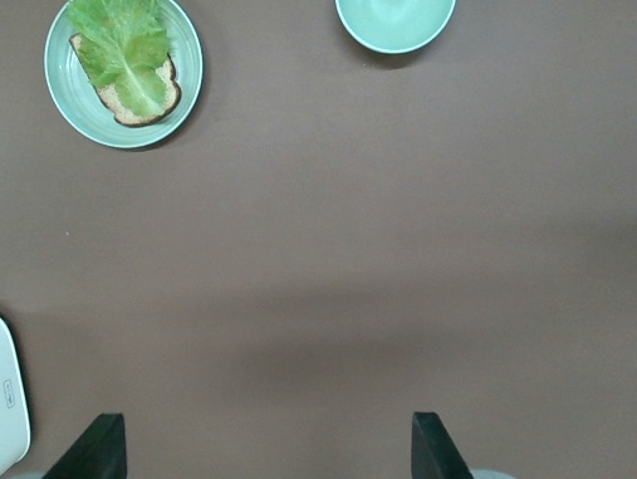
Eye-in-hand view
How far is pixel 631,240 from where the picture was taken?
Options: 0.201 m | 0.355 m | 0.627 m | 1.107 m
0.627 m

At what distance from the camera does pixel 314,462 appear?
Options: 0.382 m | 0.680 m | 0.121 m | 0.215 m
0.680 m

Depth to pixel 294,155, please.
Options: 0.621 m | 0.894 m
0.621 m

